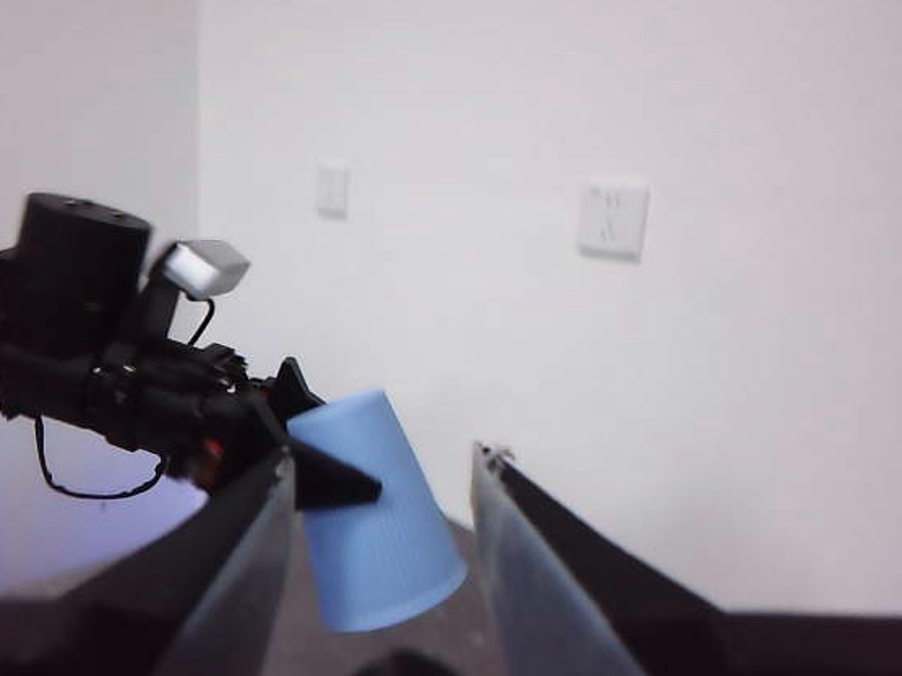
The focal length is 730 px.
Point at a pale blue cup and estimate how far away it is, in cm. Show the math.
Position in the image: (388, 563)
Endpoints: (331, 402), (403, 619)
Apparent size = sqrt((403 - 331)^2 + (619 - 402)^2) = 229 px
True size ≈ 11.2 cm
Depth = focal length * true size / apparent size = 730 * 11.2 / 229 = 35.7 cm
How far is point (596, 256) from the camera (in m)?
0.912
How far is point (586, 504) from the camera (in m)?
0.958
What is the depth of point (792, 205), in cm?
75.2
